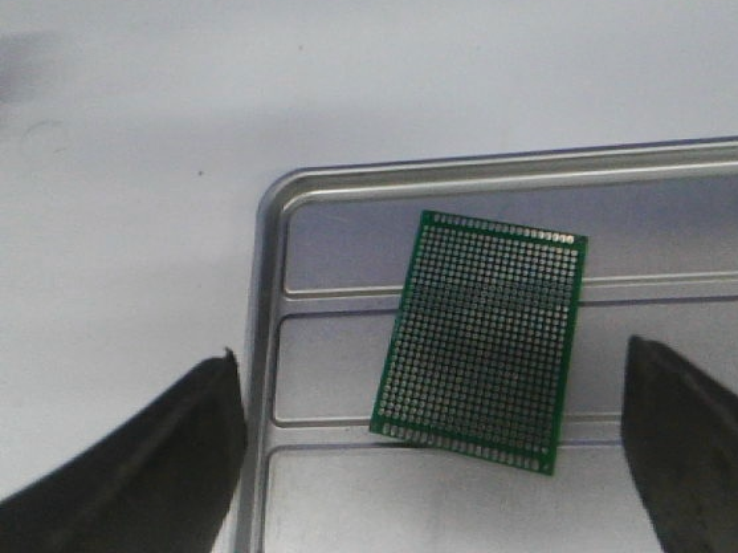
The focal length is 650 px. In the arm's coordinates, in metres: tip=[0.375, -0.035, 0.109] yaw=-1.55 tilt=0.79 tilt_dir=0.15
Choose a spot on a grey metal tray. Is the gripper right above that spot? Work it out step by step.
Grey metal tray: pixel (720, 238)
Spot straight below the gripper: (476, 449)
Error right in the picture ≈ 0.086 m
Error up in the picture ≈ 0.067 m
Picture right, in the arm's axes = (cos(yaw), sin(yaw)) = (cos(-1.55), sin(-1.55)) = (0.021, -1.000)
Picture up, in the arm's axes = (-sin(yaw), cos(yaw)) = (1.000, 0.021)
Move = error right × picture right + error up × picture up = 0.086 × (0.021, -1.000) + 0.067 × (1.000, 0.021) = (0.069, -0.085) m
Target = tip + move = (0.375, -0.035) + (0.069, -0.085) = (0.444, -0.120) m
Length of the move = √(0.069² + (-0.085)²) = 0.109 m
Lined up (within 0.02 m)? 0.109 ≥ 0.02, so no
